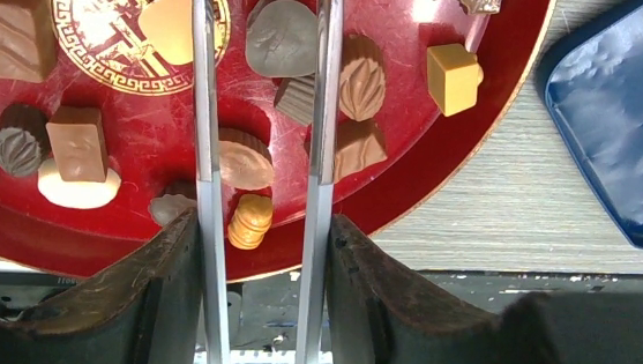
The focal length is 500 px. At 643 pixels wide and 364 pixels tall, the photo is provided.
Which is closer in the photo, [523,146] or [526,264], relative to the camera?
[523,146]

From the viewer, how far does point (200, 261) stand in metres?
0.130

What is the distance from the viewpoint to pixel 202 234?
12.9 cm

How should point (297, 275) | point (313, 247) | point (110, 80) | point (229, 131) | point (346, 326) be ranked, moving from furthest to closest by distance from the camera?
point (297, 275), point (229, 131), point (110, 80), point (313, 247), point (346, 326)

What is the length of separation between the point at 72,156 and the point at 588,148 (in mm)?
256

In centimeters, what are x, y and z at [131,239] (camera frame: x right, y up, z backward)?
(-11.1, -3.4, -28.2)

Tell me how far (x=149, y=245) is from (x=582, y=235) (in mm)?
300

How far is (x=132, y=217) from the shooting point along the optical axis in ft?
0.886

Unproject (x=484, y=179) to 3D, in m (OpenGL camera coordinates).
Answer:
(0.088, 0.002, -0.283)

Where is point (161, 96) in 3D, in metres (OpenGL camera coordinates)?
(-0.072, 0.038, -0.215)

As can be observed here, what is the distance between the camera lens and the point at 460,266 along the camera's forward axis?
34.3cm

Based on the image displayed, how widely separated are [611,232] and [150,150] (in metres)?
0.285

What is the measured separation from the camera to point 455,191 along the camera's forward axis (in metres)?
0.287

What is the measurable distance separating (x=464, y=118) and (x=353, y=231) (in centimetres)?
12.5

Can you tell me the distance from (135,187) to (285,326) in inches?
6.59

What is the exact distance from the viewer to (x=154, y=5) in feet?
0.576

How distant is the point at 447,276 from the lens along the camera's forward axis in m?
0.349

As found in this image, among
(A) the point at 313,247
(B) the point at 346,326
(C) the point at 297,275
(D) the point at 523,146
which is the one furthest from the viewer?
(C) the point at 297,275

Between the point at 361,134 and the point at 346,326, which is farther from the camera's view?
the point at 361,134

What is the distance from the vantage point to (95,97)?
0.692ft

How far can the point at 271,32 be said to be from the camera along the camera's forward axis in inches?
7.05

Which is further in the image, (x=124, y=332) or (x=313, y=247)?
(x=313, y=247)

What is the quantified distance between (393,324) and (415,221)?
0.238 meters
